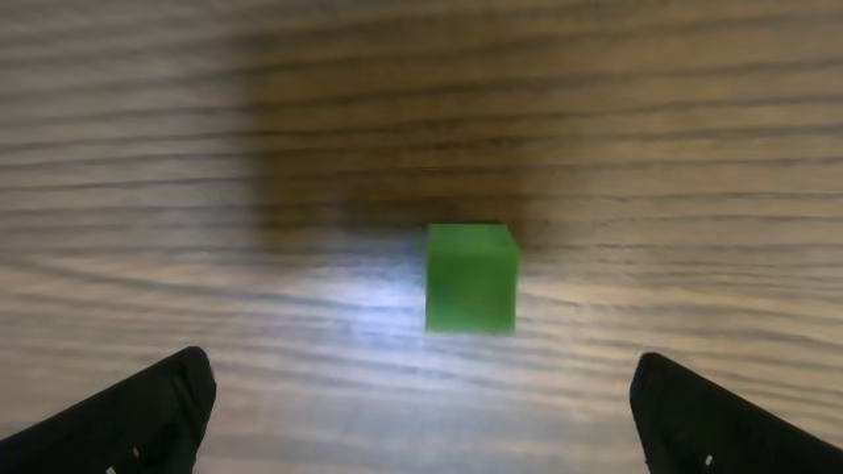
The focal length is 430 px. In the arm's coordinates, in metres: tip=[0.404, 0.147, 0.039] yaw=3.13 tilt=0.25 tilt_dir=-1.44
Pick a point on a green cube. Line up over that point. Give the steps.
Green cube: at (470, 279)
Going straight down, the gripper lands at: (425, 319)
Offset right in the image ≈ 0.013 m
Offset up in the image ≈ 0.013 m
Image right, in the arm's axes = (cos(yaw), sin(yaw)) = (cos(3.13), sin(3.13)) = (-1.000, 0.012)
Image up, in the arm's axes = (-sin(yaw), cos(yaw)) = (-0.012, -1.000)
Move = offset right · image right + offset up · image up = 0.013 · (-1.000, 0.012) + 0.013 · (-0.012, -1.000) = (-0.013, -0.013) m
Goal = tip + move = (0.404, 0.147) + (-0.013, -0.013) = (0.391, 0.134) m
Length of the move = √((-0.013)² + (-0.013)²) = 0.018 m
Lined up already (within 0.02 m)? 0.018 < 0.02, so yes
